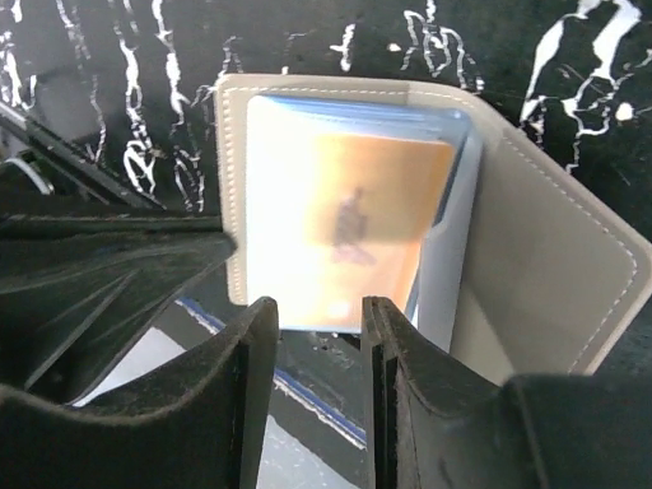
sensor-to-spot at pixel [445, 66] distance - 15 cm
nearest pick (the spot at pixel [192, 428], the spot at pixel [434, 322]) - the spot at pixel [192, 428]
straight-line distance the spot at pixel [324, 297] to the spot at pixel [445, 66] - 9 cm
the spot at pixel [192, 428] to the spot at pixel [434, 322] straight line - 14 cm
